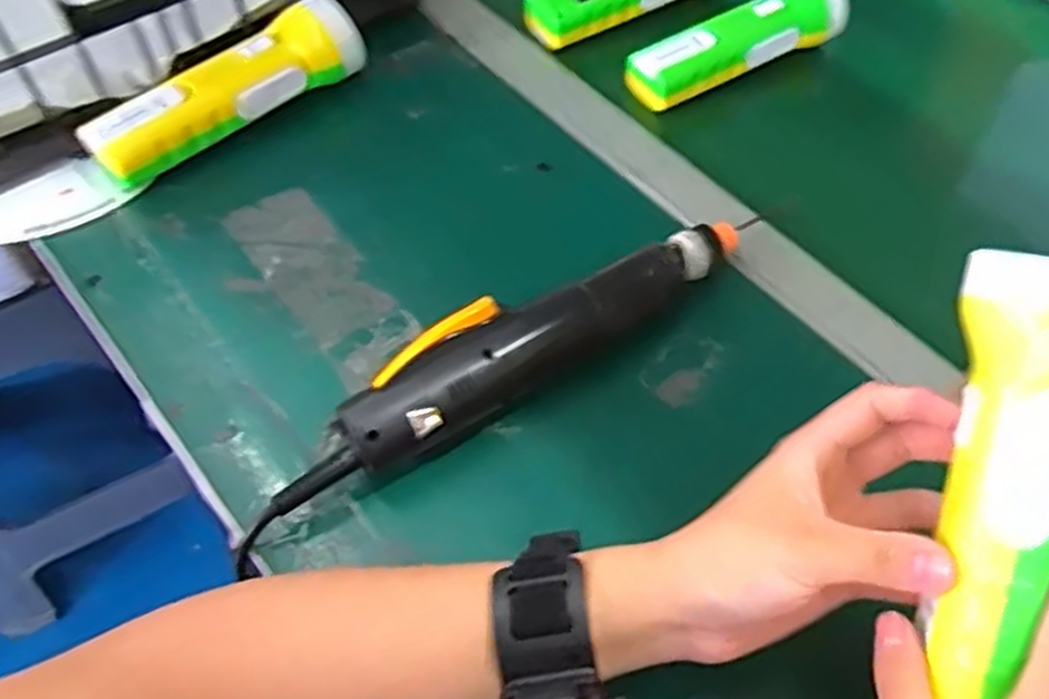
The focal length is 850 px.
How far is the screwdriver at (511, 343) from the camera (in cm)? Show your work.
Edges: (353, 456), (727, 223)
Real size across the line of sight ≈ 23.3 cm
Size in pixels = √((727 − 353)² + (456 − 223)²) = 441 px
Distance = focal length × real size / size in pixels = 850 × 23.3 / 441 = 44.9 cm
